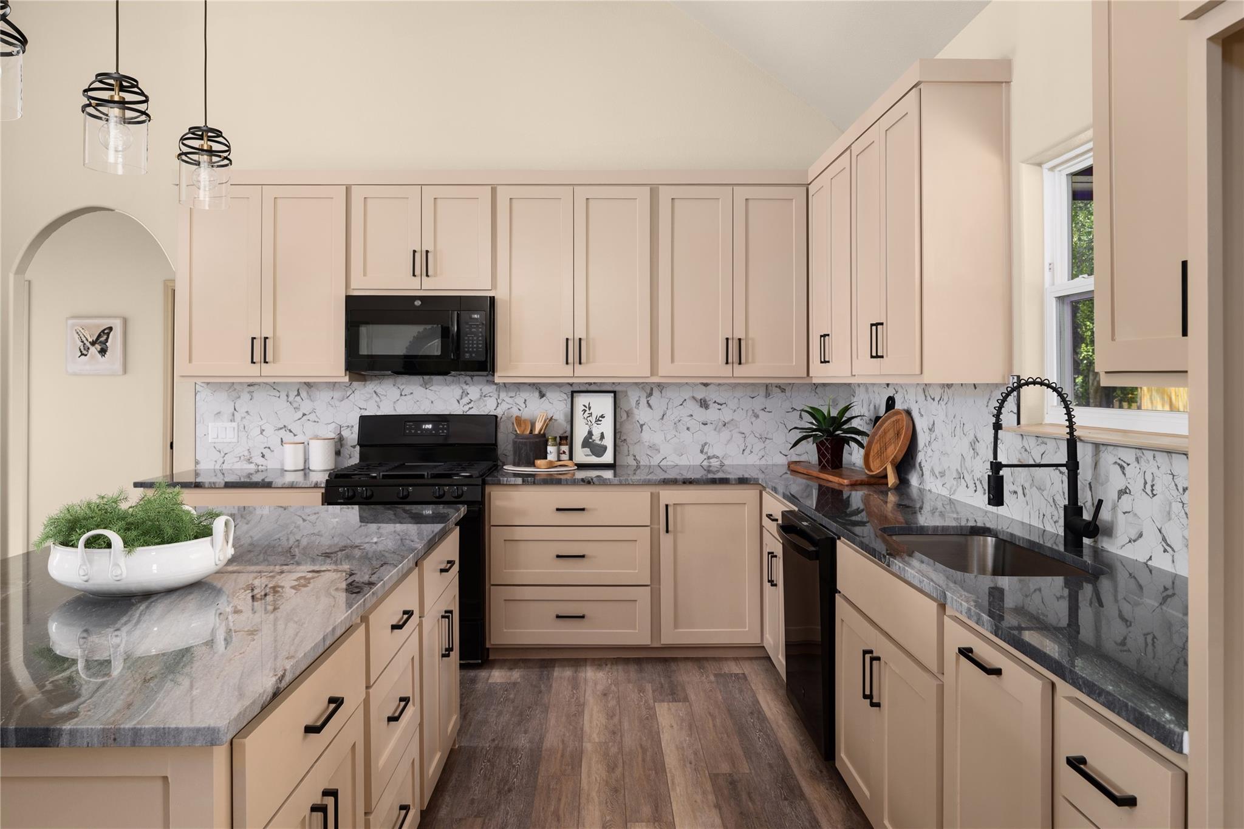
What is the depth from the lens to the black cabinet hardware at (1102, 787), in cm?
124.5
